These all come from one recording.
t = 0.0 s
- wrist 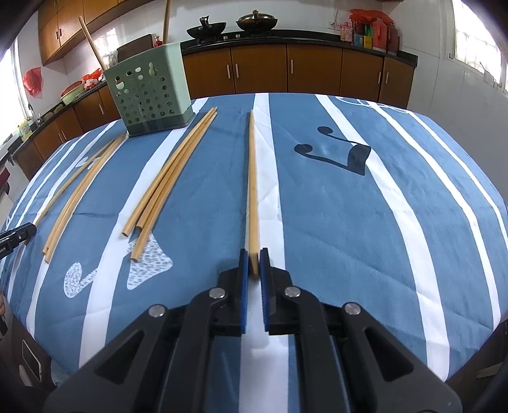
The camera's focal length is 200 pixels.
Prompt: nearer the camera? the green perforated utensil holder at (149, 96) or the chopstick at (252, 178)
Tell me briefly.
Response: That's the chopstick.

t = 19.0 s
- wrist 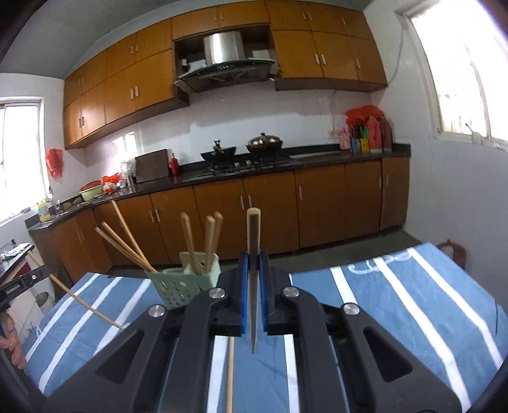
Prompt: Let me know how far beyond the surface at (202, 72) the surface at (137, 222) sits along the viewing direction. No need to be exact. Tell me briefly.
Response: The gap is 23 centimetres.

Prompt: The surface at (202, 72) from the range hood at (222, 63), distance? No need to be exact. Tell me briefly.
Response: About 17 centimetres.

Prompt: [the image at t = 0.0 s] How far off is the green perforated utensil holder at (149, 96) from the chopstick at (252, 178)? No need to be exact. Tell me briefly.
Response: Approximately 23 centimetres.

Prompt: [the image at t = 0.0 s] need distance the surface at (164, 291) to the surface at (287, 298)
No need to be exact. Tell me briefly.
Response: ~9 centimetres

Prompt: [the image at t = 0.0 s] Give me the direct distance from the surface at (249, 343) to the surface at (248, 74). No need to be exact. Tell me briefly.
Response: roughly 143 centimetres

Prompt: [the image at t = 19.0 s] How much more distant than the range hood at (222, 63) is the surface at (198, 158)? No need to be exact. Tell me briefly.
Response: Something like 67 centimetres.

